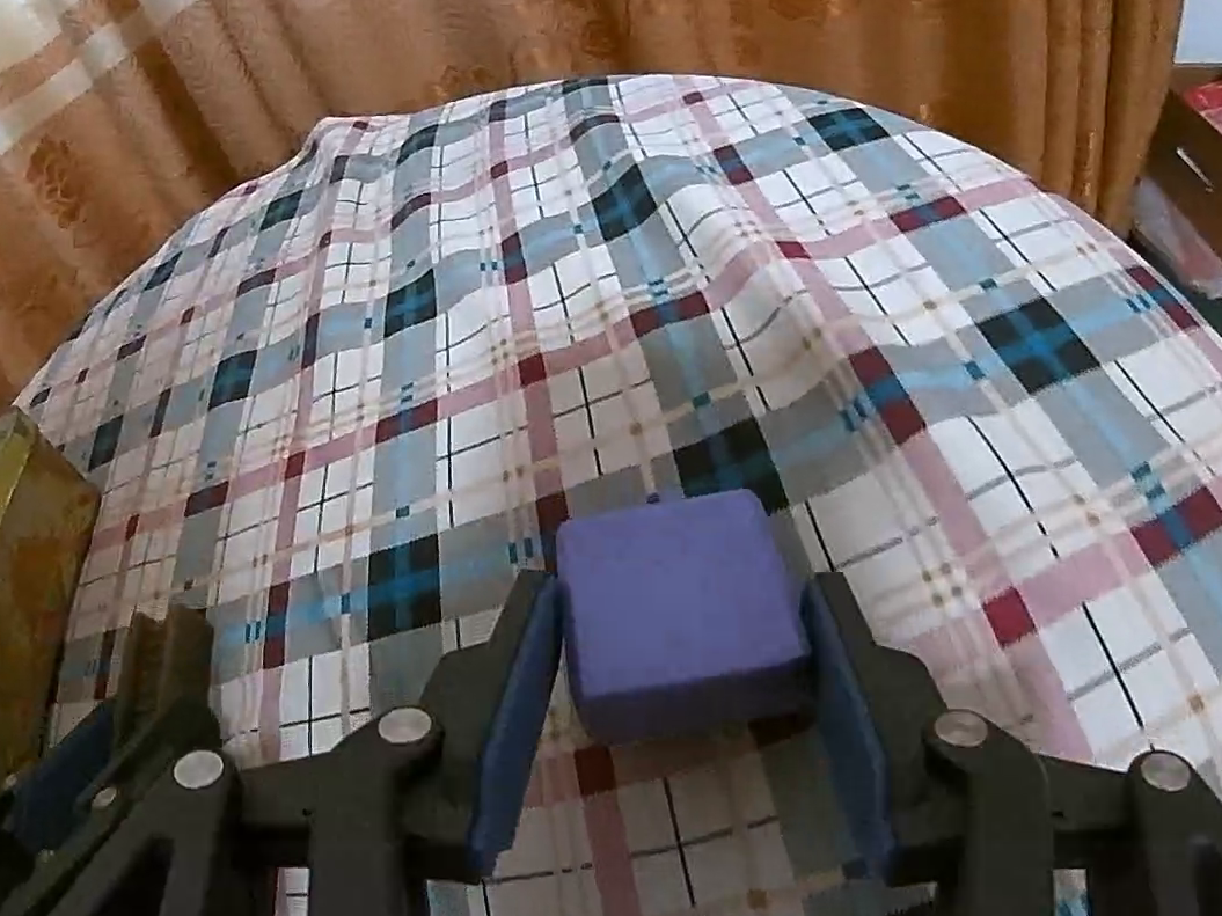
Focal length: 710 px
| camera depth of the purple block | 10.7cm |
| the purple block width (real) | 3.8cm |
